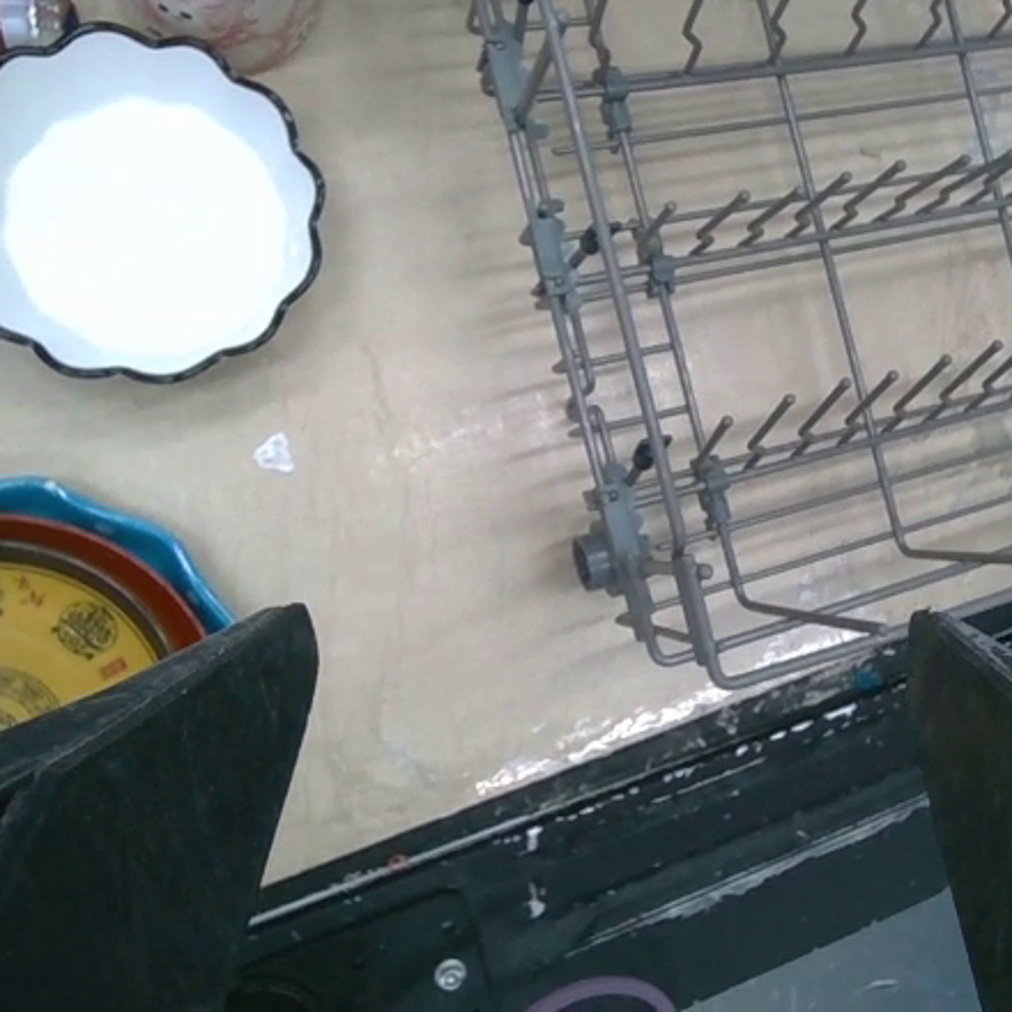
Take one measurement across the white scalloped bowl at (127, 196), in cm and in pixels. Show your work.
Actual size ≈ 13.6 cm
Edge pixels: (30, 346), (220, 60)
Size in the image = √((220 − 30)² + (346 − 60)²) = 343 px
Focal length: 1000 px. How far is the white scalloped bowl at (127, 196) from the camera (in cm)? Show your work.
Distance from the camera = focal length × actual size ÷ size in the image = 1000 × 13.6 ÷ 343 = 39.7 cm
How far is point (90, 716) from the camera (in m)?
0.098
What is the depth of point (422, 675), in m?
0.452
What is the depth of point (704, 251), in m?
0.498
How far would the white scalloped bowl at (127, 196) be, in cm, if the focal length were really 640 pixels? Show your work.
Distance from the camera = focal length × actual size ÷ size in the image = 640 × 13.6 ÷ 343 = 25.4 cm
